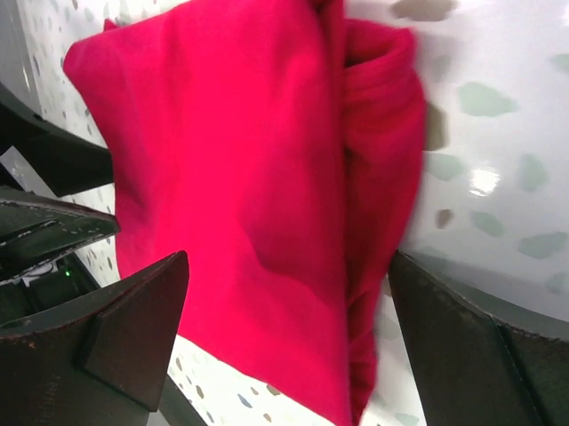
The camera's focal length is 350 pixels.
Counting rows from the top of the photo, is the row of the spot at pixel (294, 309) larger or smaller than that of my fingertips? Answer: larger
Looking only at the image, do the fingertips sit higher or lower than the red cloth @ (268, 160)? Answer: lower
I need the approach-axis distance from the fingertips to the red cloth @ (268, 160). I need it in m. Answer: 0.020 m
